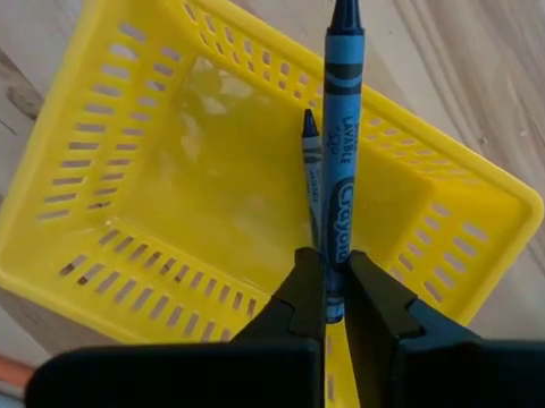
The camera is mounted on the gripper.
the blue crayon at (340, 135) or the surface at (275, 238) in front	blue crayon at (340, 135)
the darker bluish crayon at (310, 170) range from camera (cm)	16.3
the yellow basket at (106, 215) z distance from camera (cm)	17.0
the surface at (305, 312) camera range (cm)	6.7
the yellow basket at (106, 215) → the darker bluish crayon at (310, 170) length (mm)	93
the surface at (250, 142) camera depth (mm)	168
